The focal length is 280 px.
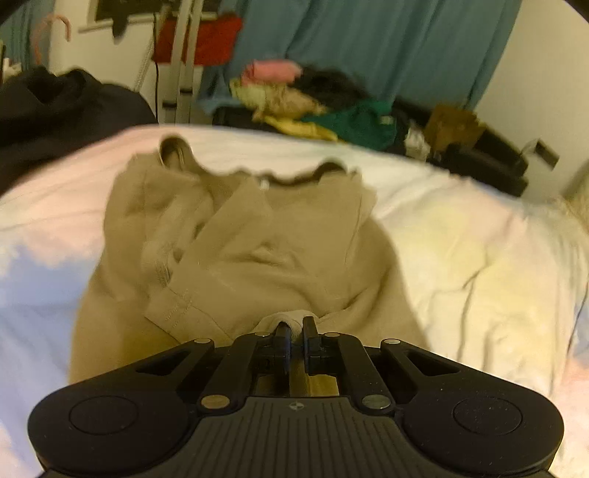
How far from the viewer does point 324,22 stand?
91.5 cm

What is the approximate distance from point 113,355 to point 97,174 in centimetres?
18.1

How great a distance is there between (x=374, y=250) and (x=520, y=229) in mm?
618

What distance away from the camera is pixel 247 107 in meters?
0.824

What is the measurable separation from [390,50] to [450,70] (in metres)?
0.450

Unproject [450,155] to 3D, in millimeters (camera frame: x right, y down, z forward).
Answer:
(593, -391, 891)

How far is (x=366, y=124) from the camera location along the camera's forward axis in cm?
92.1

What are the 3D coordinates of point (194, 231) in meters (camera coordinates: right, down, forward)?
(-0.062, -0.015, 0.160)

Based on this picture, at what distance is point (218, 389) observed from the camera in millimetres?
65

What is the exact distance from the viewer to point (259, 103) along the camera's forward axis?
834mm

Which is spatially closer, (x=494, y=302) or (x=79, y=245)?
(x=79, y=245)

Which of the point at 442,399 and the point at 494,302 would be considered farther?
the point at 494,302

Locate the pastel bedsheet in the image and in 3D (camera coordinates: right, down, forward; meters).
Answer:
(460, 265), at (0.234, 0.012, 0.343)

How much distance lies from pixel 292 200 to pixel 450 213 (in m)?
0.338

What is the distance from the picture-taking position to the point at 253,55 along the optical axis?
89.3 cm

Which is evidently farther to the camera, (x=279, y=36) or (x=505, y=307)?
(x=279, y=36)

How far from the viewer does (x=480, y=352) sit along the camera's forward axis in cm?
25.7

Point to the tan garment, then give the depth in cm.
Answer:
(258,250), 16.1 cm

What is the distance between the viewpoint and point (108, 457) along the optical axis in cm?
3.5
